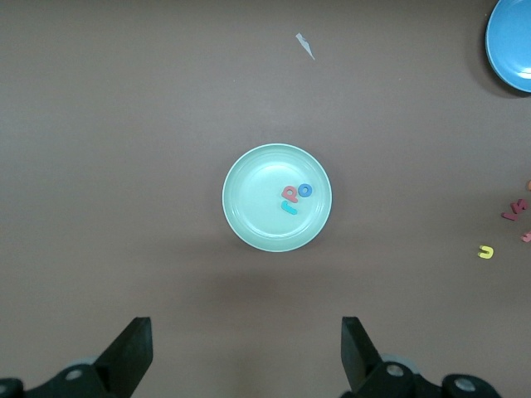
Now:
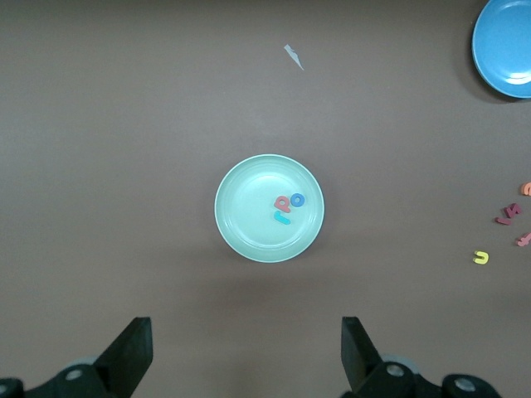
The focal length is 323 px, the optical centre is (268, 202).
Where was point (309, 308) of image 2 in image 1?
[314, 298]
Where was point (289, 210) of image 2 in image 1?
[296, 200]
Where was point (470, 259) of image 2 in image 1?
[474, 254]
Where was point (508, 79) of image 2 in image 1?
[520, 73]
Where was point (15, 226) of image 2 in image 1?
[22, 210]
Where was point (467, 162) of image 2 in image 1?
[476, 157]
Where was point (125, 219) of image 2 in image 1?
[132, 205]
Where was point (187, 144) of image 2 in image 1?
[195, 132]
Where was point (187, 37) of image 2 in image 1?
[199, 23]
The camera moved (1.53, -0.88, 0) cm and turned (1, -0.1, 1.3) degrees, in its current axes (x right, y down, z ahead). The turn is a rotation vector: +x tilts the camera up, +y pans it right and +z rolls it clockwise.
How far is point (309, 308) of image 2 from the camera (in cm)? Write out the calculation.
In image 1: (314, 298)
Lens distortion: small
Without the rotation = (314, 298) rotated by (-1, 0.1, -1.3) degrees = (317, 303)
Disparity in x = 317 − 309 = 8 px, too small to triangulate
Depth ≈ 62.5 cm
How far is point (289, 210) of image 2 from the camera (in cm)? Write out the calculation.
In image 1: (296, 200)
Lens distortion: small
Without the rotation = (296, 200) rotated by (-1, 0.1, -1.3) degrees = (297, 205)
Disparity in x = 297 − 289 = 8 px, too small to triangulate
Depth ≈ 60.0 cm
